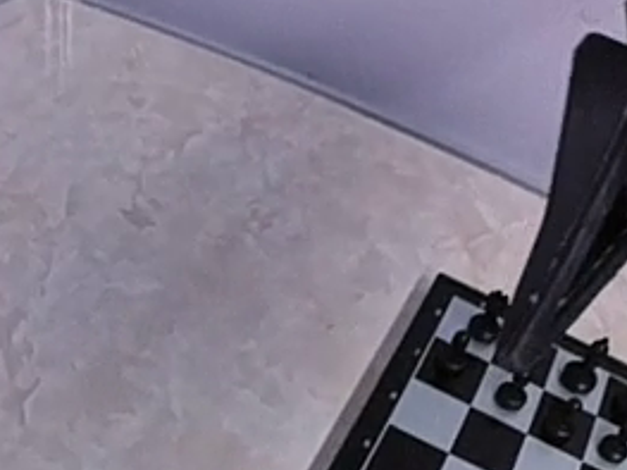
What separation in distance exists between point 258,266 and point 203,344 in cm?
6.5

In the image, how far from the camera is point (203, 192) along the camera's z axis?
508 mm

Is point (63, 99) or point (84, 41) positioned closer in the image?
point (63, 99)

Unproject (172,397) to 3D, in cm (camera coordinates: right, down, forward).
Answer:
(-6.8, 7.8, 39.9)

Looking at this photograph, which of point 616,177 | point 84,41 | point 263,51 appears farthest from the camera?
point 263,51

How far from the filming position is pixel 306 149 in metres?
0.552

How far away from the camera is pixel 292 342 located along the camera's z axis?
43.5cm

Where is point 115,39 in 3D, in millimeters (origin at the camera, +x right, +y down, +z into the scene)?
(-147, -150, 615)

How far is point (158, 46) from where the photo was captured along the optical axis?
24.22 inches

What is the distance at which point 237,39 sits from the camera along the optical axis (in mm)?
700

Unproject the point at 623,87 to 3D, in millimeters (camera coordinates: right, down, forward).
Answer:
(72, -36, 187)

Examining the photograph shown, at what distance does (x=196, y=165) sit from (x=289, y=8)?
20.1cm

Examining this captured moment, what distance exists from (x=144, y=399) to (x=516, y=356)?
243mm

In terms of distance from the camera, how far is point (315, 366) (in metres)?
0.428

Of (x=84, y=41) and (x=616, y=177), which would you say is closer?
(x=616, y=177)

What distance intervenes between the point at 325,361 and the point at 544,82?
0.288 metres

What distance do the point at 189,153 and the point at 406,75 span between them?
20.1 centimetres

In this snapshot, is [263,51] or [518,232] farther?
[263,51]

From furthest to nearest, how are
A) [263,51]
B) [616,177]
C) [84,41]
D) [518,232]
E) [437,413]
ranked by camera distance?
[263,51], [84,41], [518,232], [437,413], [616,177]

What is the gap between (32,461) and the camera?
0.360 metres

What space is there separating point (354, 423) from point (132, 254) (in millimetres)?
160

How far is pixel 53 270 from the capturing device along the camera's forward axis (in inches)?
17.48

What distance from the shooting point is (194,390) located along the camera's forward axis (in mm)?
404
